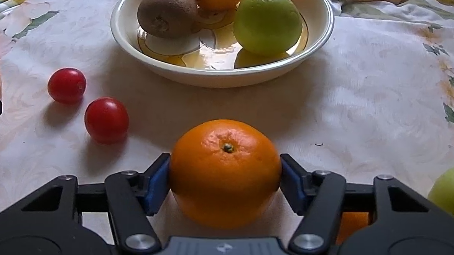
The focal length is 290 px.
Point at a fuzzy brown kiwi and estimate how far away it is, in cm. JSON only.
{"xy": [166, 12], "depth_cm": 22.4}
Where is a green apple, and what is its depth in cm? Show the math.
Pixel: (267, 21)
Edge pixels: (234, 17), (302, 29)
Span in the image = sqrt((302 - 234)^2 + (29 - 17)^2) = 69 px
True span: about 5.2 cm
Distance = focal length * true span / span in the image = 290 * 5.2 / 69 = 21.9 cm
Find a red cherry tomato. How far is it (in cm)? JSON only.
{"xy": [107, 121], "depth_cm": 17.1}
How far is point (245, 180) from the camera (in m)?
0.108
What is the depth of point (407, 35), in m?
0.274
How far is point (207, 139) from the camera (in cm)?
11.7
